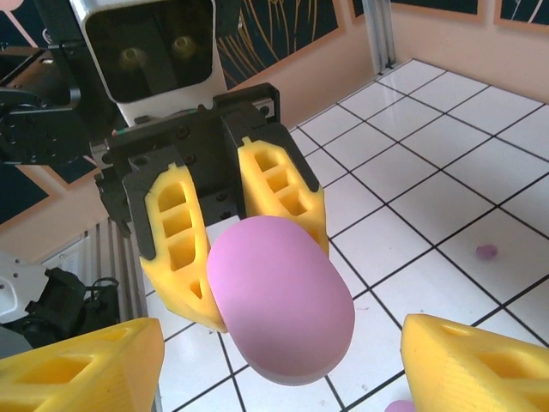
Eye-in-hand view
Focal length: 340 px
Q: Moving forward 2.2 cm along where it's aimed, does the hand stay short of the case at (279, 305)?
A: no
